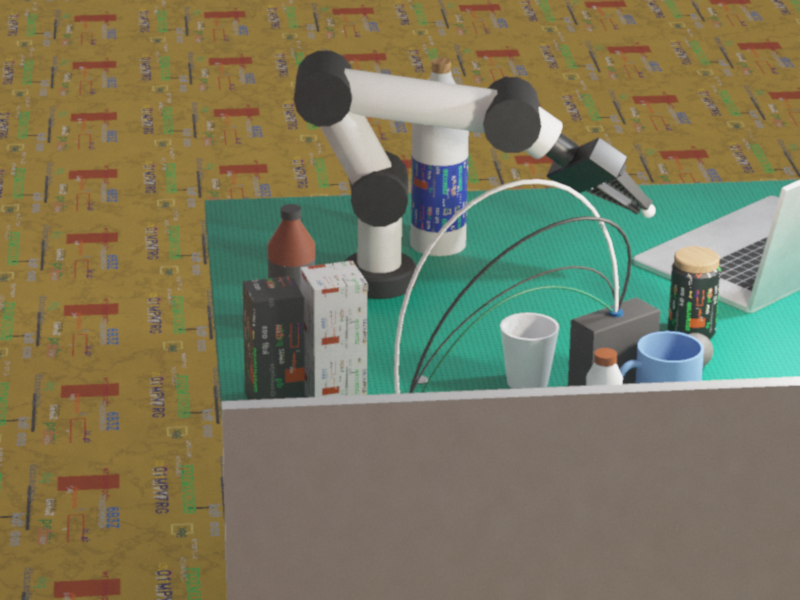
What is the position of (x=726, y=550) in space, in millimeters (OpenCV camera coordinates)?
(421, 323, 3185)

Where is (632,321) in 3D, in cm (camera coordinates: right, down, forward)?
(32.4, 3.0, 343.9)

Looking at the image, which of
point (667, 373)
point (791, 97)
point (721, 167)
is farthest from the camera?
point (791, 97)

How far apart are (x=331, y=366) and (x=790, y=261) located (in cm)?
76.6

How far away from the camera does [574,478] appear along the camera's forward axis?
3.11 meters

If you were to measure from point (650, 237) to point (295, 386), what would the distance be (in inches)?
31.35

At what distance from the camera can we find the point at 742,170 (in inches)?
225.17

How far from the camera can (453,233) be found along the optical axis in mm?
3887

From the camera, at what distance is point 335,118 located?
363.3 cm

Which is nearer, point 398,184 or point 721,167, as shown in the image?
point 398,184

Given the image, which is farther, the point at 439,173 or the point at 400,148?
the point at 400,148

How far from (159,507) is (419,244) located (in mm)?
794

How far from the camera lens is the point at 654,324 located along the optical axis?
3.47m

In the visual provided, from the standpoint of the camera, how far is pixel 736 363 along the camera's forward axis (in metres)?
3.58

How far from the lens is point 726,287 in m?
3.78

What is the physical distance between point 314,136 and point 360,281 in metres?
2.53

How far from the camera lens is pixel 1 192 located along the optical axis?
18.268 feet
